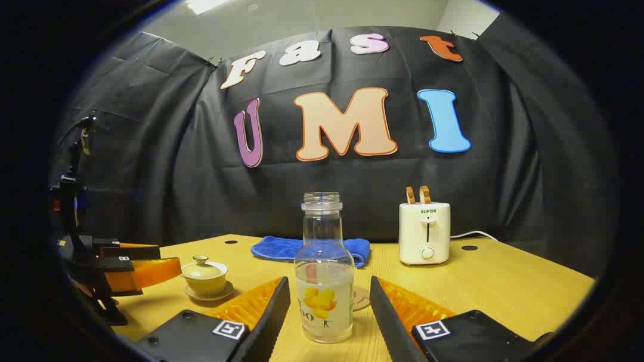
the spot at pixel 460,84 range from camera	19.6 inches.
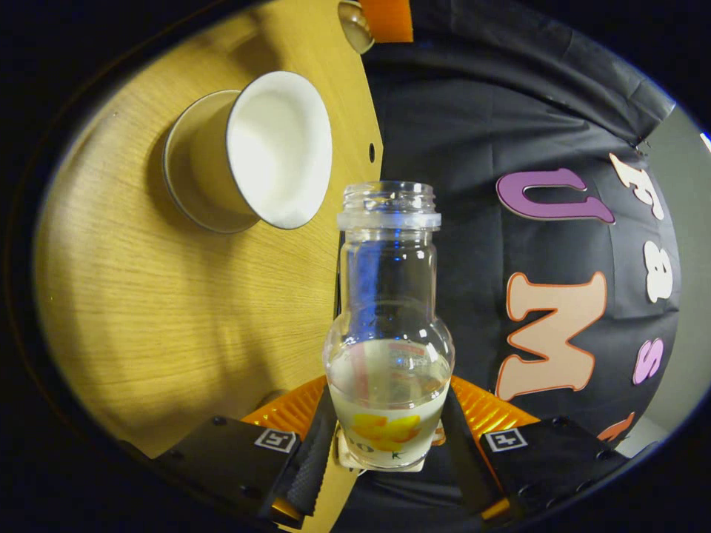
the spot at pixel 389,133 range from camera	25.6 inches.
